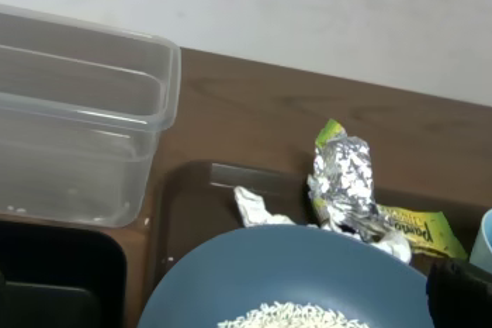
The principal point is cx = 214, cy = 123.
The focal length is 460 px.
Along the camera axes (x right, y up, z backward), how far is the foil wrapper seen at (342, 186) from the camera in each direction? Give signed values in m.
(0.100, -0.050, -0.363)
